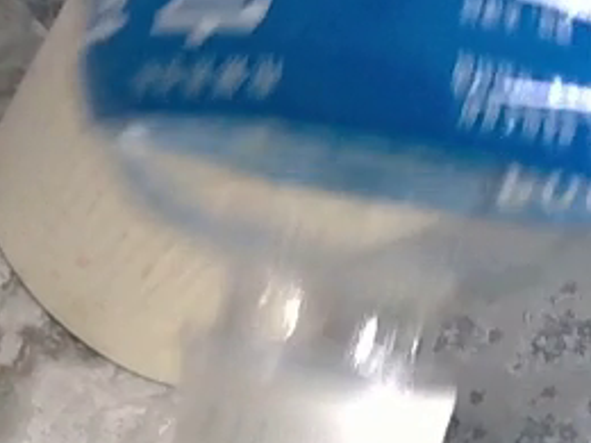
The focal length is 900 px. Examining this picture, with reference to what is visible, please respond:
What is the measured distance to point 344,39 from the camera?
94mm

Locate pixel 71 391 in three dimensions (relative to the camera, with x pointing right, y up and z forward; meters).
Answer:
(-0.115, -0.087, 0.442)

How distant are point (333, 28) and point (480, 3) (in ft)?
0.048

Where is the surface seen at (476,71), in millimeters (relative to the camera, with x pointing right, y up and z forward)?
(18, 15, 95)

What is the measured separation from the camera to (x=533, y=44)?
9.7 cm

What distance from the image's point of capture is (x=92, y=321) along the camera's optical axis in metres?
0.461

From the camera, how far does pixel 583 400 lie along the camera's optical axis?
27.22 inches

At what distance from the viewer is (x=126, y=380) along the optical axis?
47.5cm

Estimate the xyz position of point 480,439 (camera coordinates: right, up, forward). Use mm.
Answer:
(148, -176, 727)

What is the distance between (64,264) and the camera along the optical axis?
0.451 metres

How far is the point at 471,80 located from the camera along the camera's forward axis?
95mm

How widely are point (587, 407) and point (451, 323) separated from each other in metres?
0.118

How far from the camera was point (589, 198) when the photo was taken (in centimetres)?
10.5

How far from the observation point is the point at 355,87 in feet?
0.308
